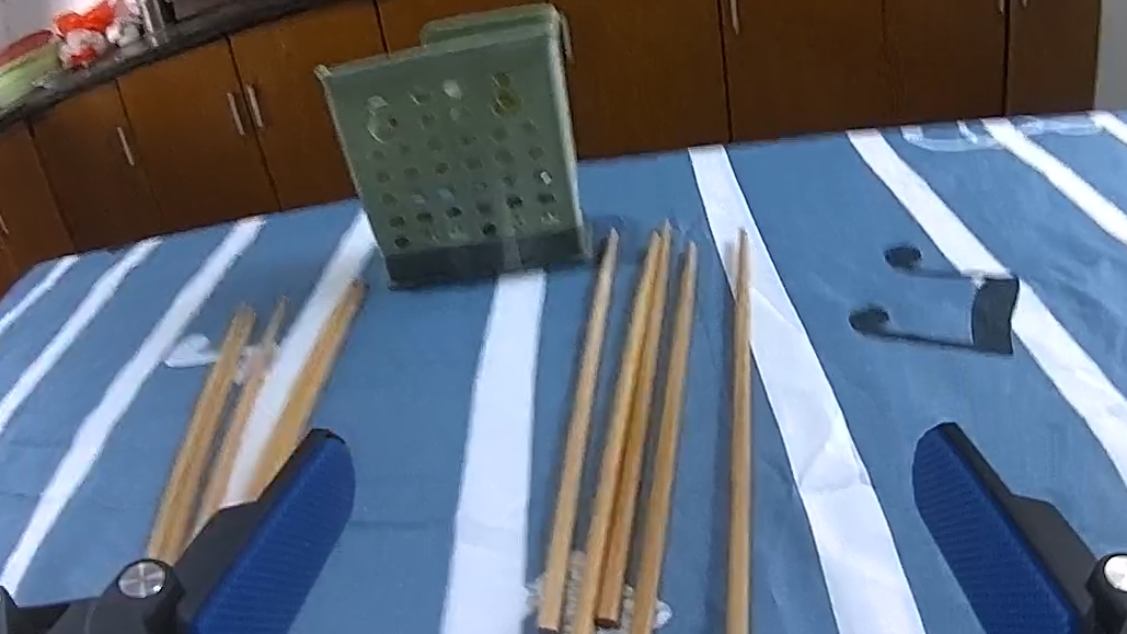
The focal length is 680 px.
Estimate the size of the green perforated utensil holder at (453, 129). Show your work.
Physical size ~ 15.5 cm
Edges: (435, 22), (479, 277)
Apparent size = sqrt((479 - 435)**2 + (277 - 22)**2) = 259 px
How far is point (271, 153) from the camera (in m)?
1.44
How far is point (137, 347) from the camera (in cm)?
36.6
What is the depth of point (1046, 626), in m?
0.06
